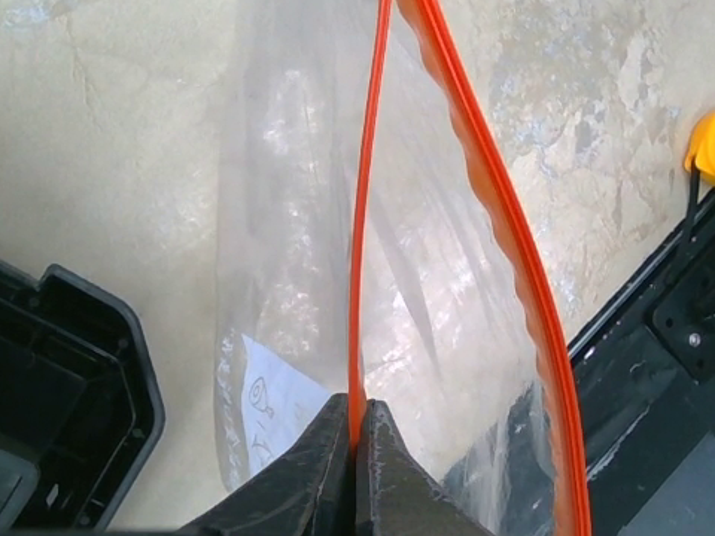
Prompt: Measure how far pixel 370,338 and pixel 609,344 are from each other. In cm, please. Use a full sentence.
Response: In the real scene, pixel 370,338 and pixel 609,344 are separated by 16.9 cm, point to point.

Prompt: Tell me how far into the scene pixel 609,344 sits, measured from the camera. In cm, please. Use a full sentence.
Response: The depth of pixel 609,344 is 42.8 cm.

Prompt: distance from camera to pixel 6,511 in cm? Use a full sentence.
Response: From the lens, pixel 6,511 is about 17.2 cm away.

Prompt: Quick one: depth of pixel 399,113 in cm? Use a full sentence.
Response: The camera sees pixel 399,113 at a depth of 39.8 cm.

